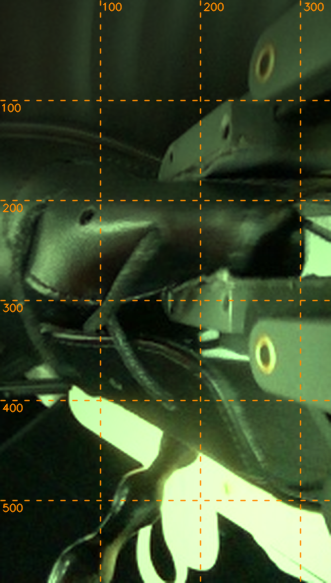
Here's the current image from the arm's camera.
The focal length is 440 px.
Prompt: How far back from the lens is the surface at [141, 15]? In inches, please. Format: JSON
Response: {"result_in": 6.3}

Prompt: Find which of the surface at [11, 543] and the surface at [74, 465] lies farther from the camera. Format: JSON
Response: {"result": "surface at [74, 465]"}

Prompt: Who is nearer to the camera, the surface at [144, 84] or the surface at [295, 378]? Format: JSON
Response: {"result": "surface at [295, 378]"}

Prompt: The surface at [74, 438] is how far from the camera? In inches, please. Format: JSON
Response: {"result_in": 51.9}

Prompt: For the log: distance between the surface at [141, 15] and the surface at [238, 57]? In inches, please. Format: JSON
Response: {"result_in": 1.6}

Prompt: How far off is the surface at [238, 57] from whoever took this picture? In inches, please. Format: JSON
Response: {"result_in": 6.5}

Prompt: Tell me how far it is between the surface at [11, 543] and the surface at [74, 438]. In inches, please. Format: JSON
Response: {"result_in": 12.3}

